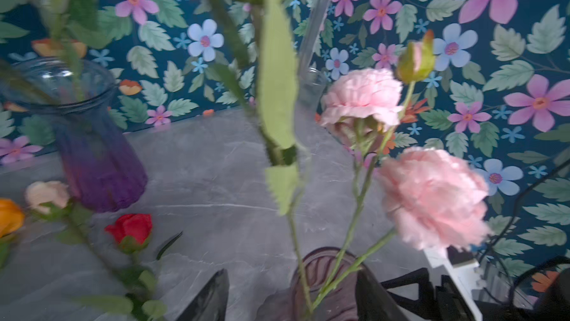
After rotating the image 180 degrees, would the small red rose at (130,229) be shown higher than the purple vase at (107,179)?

Yes.

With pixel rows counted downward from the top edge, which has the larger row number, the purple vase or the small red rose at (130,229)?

The small red rose.

